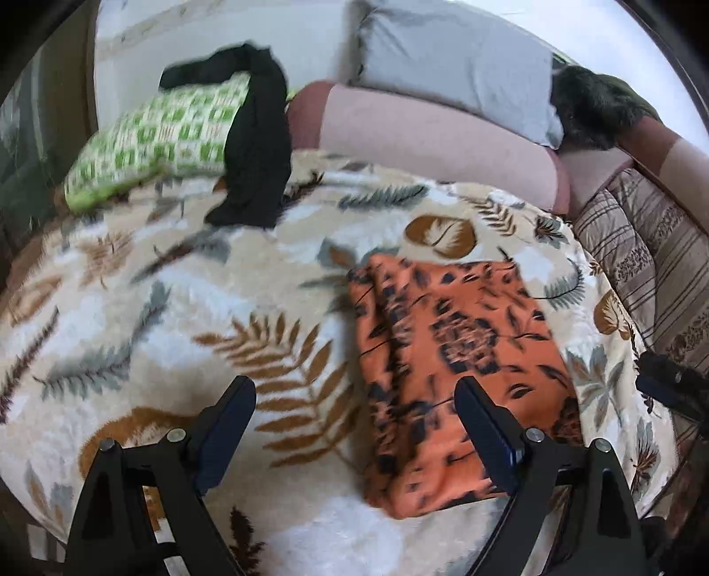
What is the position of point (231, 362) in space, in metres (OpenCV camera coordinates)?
(-0.115, 0.055, 0.236)

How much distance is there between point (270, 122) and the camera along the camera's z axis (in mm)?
404

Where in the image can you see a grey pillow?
(452, 62)

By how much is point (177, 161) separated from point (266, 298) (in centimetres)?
33.8

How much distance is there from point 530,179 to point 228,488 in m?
0.810

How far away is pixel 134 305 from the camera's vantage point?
0.224 metres

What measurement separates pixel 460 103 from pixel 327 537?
32.83 inches

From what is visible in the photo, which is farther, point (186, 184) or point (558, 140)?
point (558, 140)

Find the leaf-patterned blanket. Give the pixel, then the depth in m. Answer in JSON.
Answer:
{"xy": [155, 319], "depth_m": 0.214}

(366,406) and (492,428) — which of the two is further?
(366,406)

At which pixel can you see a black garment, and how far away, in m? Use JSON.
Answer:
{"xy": [257, 146], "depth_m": 0.391}

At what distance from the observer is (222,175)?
0.412 meters

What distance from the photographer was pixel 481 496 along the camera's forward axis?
0.148 meters

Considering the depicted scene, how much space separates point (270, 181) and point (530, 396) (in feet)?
1.534

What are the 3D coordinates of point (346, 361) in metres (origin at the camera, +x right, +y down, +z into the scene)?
(-0.007, 0.054, 0.255)

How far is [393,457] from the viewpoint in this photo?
0.522ft

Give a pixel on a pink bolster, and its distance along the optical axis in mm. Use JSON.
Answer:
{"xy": [434, 142], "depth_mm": 508}

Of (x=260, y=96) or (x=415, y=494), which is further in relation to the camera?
(x=260, y=96)

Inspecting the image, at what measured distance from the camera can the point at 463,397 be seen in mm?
103

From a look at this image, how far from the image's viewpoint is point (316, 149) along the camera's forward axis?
0.511 metres

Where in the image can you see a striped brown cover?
(647, 257)

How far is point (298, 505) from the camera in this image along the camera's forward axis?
0.526 ft
